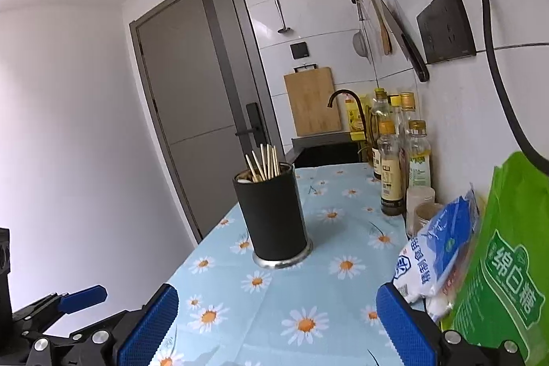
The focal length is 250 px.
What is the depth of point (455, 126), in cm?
26.6
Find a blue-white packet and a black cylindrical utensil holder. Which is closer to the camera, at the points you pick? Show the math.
Blue-white packet: pixel (427, 259), depth: about 27.8 cm
Black cylindrical utensil holder: pixel (270, 205), depth: about 39.0 cm
Compare the depths: 27.8 < 39.0
Closer to the camera: blue-white packet
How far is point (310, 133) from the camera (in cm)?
130.9
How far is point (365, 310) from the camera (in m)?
0.30
